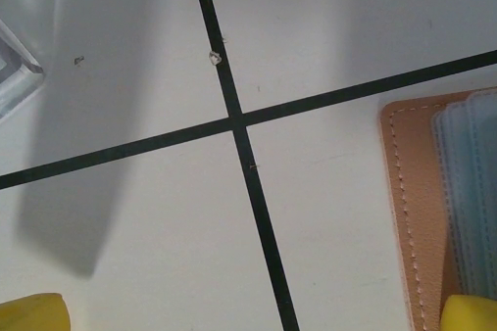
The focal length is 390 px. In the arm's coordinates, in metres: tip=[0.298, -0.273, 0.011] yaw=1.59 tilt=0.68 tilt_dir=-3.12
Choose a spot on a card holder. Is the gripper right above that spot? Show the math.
Card holder: pixel (412, 230)
Going straight down, the gripper lands at: (253, 311)
Error right in the image ≈ 0.040 m
Error up in the image ≈ 0.020 m
Image right, in the arm's axes = (cos(yaw), sin(yaw)) = (cos(1.59), sin(1.59)) = (-0.019, 1.000)
Image up, in the arm's axes = (-sin(yaw), cos(yaw)) = (-1.000, -0.019)
Move = error right · image right + error up · image up = 0.040 · (-0.019, 1.000) + 0.020 · (-1.000, -0.019) = (-0.021, 0.040) m
Goal = tip + move = (0.298, -0.273) + (-0.021, 0.040) = (0.277, -0.233) m
Distance to move = √((-0.021)² + 0.040²) = 0.045 m
Lined up (within 0.02 m)? 0.045 ≥ 0.02, so no
